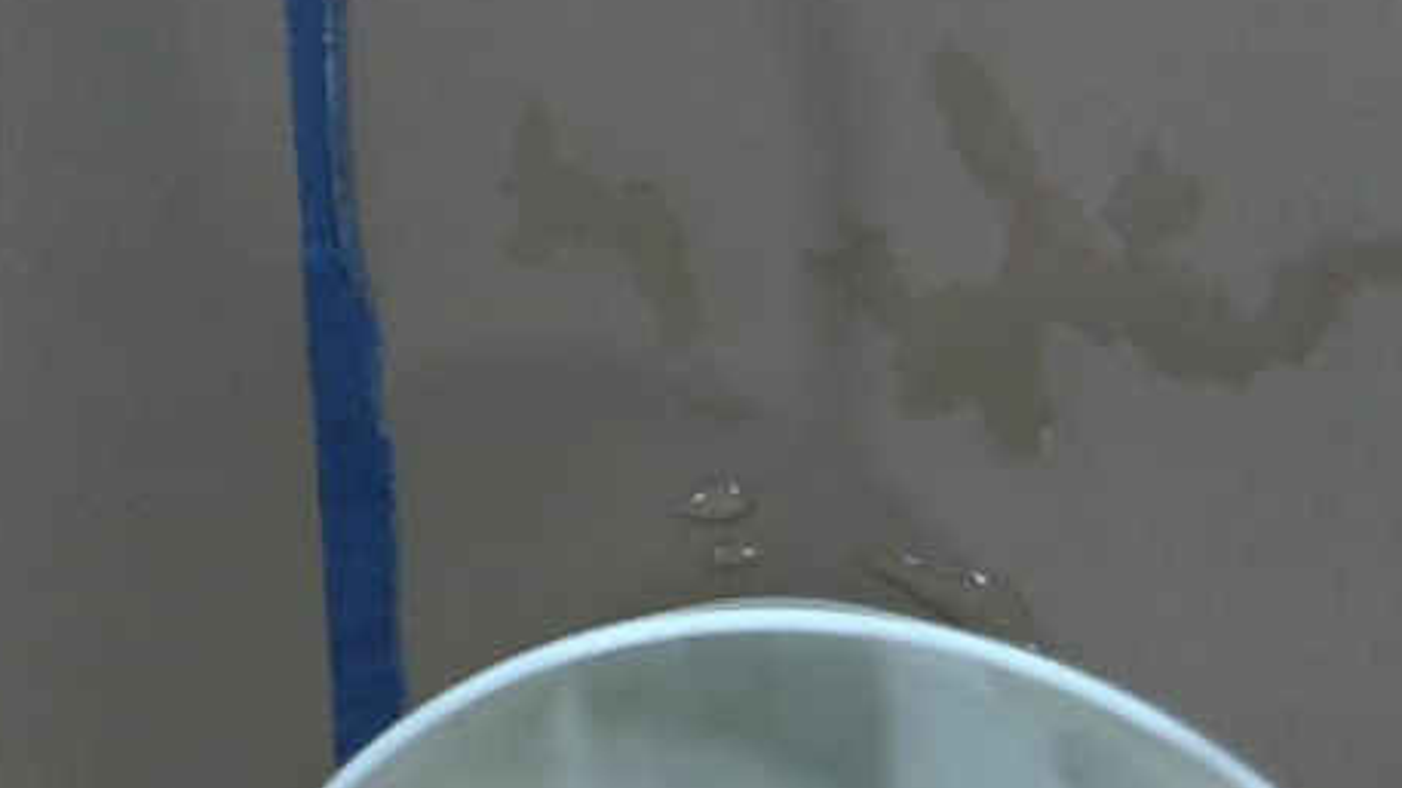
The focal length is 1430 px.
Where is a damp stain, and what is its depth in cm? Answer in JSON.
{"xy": [572, 206], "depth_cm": 17.2}
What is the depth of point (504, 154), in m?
0.174
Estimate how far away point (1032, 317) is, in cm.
16.3
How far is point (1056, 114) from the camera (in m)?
0.161
